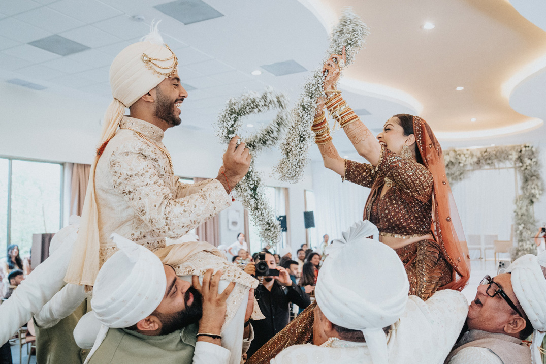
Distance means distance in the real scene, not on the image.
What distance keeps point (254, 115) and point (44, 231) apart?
7383 millimetres

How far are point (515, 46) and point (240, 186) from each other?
609 cm

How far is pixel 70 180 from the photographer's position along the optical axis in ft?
28.1

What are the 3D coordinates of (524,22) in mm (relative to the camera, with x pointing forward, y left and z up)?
(5913, -3156, 1998)

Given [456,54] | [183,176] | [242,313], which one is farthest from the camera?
[183,176]

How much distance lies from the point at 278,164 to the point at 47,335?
4.41 feet

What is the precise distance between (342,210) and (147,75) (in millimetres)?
15722

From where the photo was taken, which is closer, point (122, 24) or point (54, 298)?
point (54, 298)

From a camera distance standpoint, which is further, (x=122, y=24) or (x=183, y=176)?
(x=183, y=176)

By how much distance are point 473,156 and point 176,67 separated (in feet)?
38.7

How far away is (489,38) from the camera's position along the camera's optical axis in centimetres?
644

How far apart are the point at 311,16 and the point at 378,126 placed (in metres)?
6.37

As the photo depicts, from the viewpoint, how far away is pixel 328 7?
5607mm

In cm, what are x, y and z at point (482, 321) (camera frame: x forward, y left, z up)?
(171, -77, -51)

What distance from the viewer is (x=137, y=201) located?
1.56 meters

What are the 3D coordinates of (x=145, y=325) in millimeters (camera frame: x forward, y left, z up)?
(1390, 379, -424)

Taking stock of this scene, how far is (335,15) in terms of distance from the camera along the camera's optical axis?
5.83 metres

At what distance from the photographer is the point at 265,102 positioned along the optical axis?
2099 mm

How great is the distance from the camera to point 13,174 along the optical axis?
311 inches

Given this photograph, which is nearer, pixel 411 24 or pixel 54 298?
pixel 54 298

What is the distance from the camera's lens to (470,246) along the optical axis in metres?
15.0

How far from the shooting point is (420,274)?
191cm

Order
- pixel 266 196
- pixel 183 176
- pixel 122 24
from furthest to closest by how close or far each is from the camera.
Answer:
pixel 183 176 > pixel 122 24 > pixel 266 196
